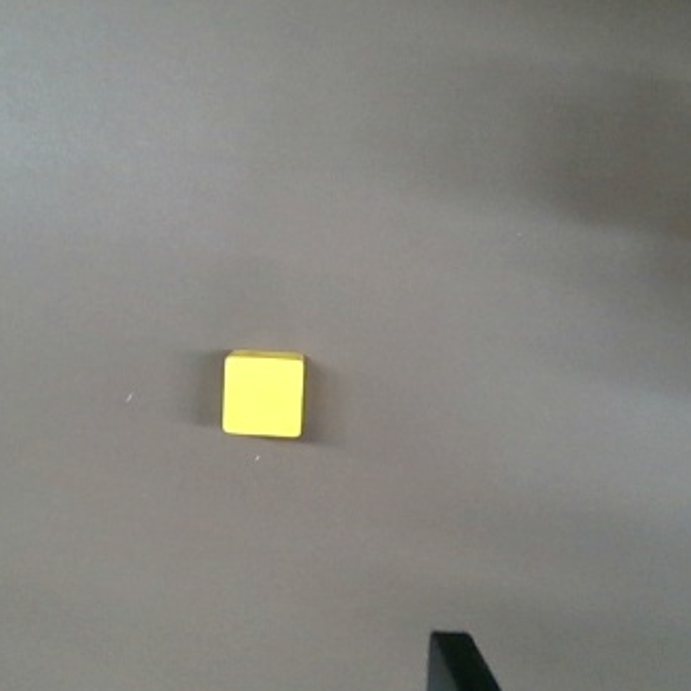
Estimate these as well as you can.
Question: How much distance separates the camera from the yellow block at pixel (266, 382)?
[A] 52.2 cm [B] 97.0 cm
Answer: [A] 52.2 cm

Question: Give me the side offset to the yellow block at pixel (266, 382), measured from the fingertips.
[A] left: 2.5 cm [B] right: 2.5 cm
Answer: [B] right: 2.5 cm

